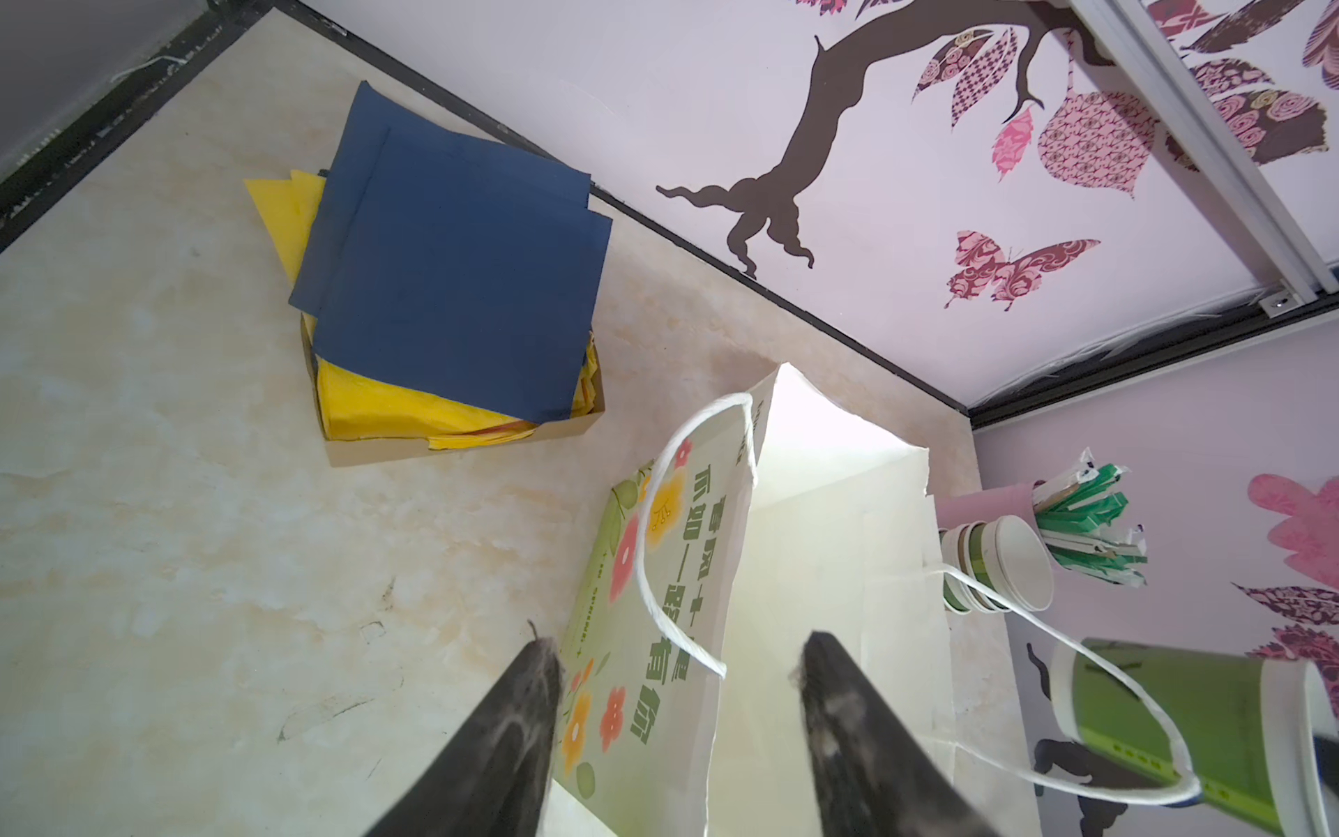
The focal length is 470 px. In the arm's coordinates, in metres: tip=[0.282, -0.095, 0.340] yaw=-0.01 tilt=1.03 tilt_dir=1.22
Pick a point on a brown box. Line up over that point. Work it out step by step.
Brown box: pixel (365, 451)
Where the gripper would land: (458, 660)
Error right in the picture ≈ -0.091 m
Error up in the picture ≈ 0.126 m
Picture right, in the arm's axes = (cos(yaw), sin(yaw)) = (cos(-0.01), sin(-0.01)) = (1.000, -0.010)
Picture up, in the arm's axes = (-sin(yaw), cos(yaw)) = (0.010, 1.000)
Move = error right × picture right + error up × picture up = -0.091 × (1.000, -0.010) + 0.126 × (0.010, 1.000) = (-0.090, 0.127) m
New position = tip + move = (0.282, -0.095) + (-0.090, 0.127) = (0.192, 0.032) m
Distance to move = √((-0.090)² + 0.127²) = 0.156 m
Lined up before the move (within 0.02 m)? 0.156 ≥ 0.02, so no
